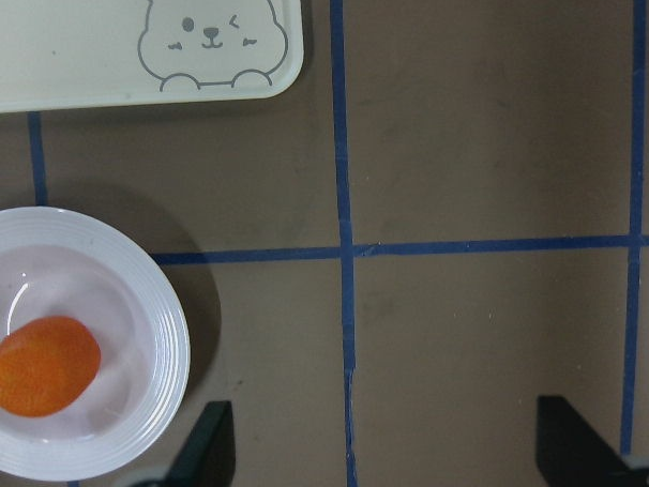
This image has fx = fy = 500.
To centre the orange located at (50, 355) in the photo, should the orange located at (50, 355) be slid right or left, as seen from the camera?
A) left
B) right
B
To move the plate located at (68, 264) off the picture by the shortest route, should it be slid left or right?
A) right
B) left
B
